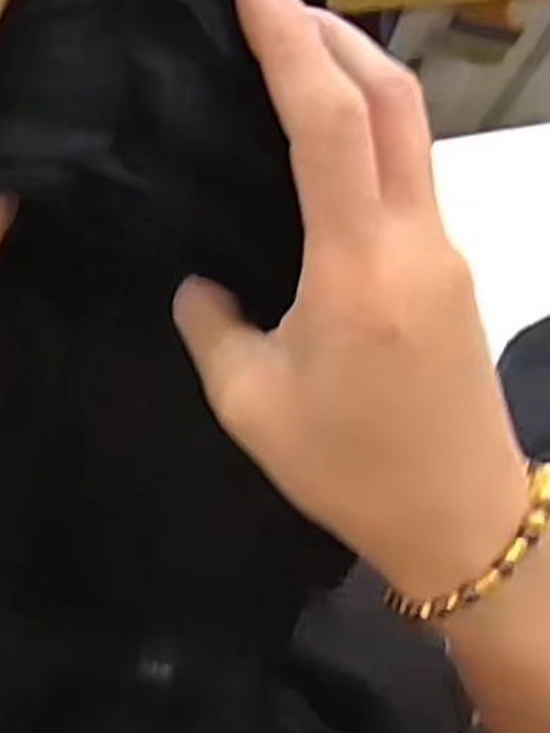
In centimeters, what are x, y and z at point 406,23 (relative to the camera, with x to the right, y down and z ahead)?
(13.5, -36.7, 97.2)

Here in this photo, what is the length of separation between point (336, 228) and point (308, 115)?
1.00 inches

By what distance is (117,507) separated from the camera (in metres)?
0.301

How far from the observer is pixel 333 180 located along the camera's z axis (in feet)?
0.650

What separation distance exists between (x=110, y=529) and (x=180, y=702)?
0.067 metres

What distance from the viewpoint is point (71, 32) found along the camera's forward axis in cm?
18.3

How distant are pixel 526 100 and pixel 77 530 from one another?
3.213ft

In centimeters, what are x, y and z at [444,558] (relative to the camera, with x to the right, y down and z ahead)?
(4.2, 4.9, 23.1)

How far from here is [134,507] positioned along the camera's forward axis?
30.2 centimetres

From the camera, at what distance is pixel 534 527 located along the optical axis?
23.6 cm

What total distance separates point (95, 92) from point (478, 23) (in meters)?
0.815

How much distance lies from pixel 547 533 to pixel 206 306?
107 mm

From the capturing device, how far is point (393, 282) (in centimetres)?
20.4

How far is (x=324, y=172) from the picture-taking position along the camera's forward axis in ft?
0.651

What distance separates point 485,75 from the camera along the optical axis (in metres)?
1.073

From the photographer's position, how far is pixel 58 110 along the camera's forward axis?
0.624 ft

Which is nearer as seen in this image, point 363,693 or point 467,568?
point 467,568

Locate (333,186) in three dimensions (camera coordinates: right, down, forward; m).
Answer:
(0.012, -0.040, 0.199)

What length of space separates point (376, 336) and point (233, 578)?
0.483ft
